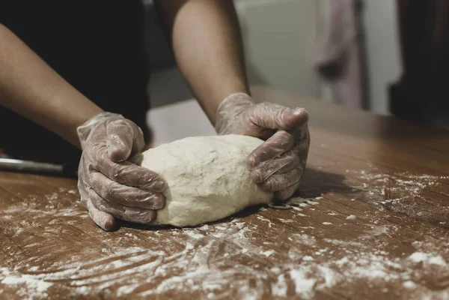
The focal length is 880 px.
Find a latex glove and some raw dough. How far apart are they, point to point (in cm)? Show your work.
Latex glove: pixel (116, 172), depth ≈ 121.1 cm
Raw dough: pixel (203, 178), depth ≈ 124.3 cm
Difference across the image ≈ 12.0 cm
Depth difference = 124.3 - 121.1 = 3.2 cm
Total distance = √(difference across the image² + depth difference²) = √(12.0² + 3.2²) = 12.4 cm
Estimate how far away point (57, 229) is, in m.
1.270
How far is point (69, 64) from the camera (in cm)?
161.4
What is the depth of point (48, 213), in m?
1.329
